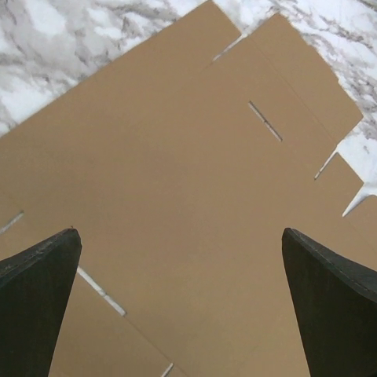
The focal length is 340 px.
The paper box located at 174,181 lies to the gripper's left.
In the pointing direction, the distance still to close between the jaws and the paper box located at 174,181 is 14 cm.
